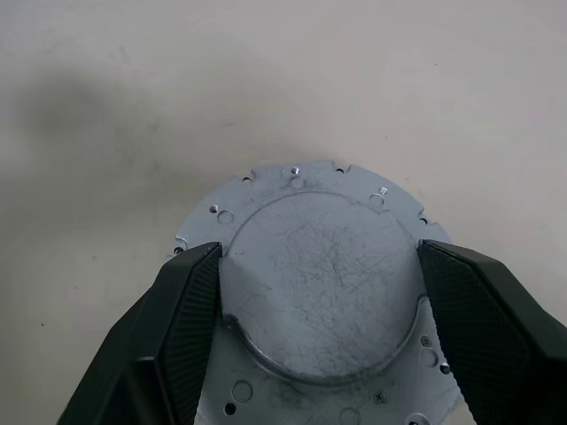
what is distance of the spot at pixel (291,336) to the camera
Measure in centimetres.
roughly 8.3 cm
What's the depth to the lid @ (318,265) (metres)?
roughly 0.093 m
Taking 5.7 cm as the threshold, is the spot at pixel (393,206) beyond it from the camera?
yes
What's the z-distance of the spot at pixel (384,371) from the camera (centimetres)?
roughly 8.4 cm
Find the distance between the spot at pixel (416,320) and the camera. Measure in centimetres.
roughly 9.0 cm
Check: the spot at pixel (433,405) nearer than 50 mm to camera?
no
